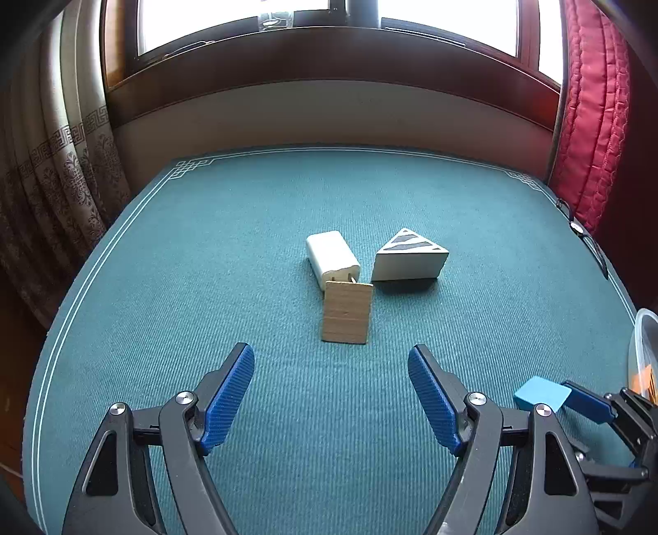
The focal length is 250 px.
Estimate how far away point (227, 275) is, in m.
0.20
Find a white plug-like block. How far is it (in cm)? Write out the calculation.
Pixel: (332, 259)
Opposite edges: (311, 266), (351, 251)
Apparent size = sqrt((351 - 311)**2 + (266 - 251)**2) = 43 px
Actual size ~ 3.1 cm
Distance = focal length * actual size / apparent size = 250 * 3.1 / 43 = 18.0 cm
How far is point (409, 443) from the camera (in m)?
0.11
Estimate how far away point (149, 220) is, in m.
0.26
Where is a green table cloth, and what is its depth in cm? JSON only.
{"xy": [202, 266], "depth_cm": 20.4}
